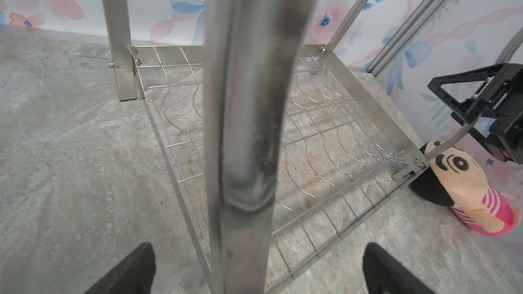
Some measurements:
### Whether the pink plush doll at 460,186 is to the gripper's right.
yes

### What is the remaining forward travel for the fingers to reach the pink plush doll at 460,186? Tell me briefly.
About 19.4 cm.

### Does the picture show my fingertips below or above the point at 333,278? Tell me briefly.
In the picture, the fingertips are above the point at 333,278.

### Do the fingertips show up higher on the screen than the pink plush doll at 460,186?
No.

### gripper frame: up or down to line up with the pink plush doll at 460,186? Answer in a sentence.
Move the gripper down.

